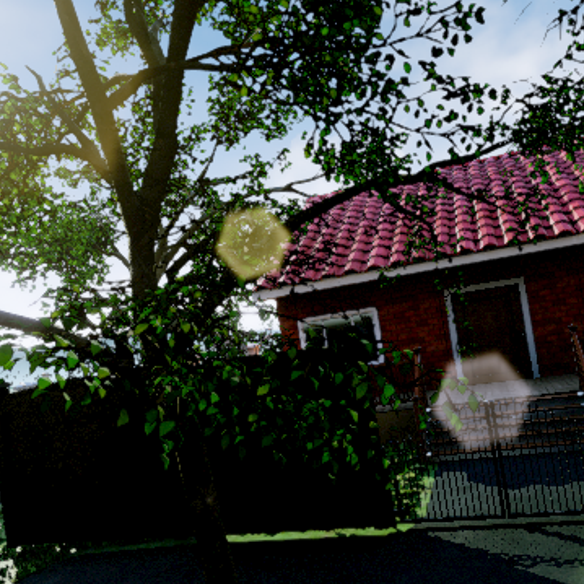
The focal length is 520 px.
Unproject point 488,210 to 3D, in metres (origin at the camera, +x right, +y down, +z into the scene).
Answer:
(4.84, -1.97, 12.24)

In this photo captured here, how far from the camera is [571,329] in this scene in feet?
29.0

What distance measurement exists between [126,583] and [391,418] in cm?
537

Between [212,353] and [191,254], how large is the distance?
150cm

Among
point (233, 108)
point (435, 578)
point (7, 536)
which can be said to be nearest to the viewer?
point (435, 578)

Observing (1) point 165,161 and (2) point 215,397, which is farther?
(1) point 165,161

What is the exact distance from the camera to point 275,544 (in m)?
6.82

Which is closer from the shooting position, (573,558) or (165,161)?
(165,161)

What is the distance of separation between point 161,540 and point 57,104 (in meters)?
6.13

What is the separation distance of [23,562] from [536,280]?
1062cm

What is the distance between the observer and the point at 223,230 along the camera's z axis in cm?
241

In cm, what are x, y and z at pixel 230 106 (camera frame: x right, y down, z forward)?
(-296, -950, 2770)

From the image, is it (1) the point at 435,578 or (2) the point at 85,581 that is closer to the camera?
(1) the point at 435,578

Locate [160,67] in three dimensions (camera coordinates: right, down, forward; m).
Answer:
(-0.85, -1.49, 3.66)

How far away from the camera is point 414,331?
1182 cm

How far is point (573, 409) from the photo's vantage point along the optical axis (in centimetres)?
843

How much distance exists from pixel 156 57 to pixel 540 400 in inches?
317

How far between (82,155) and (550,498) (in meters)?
6.13

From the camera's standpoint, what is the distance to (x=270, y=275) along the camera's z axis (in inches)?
506

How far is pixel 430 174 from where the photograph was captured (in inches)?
178

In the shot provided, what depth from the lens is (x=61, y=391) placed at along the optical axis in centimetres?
832

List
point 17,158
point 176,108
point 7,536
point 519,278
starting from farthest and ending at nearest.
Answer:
1. point 519,278
2. point 7,536
3. point 17,158
4. point 176,108

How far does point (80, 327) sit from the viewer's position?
94.8 inches
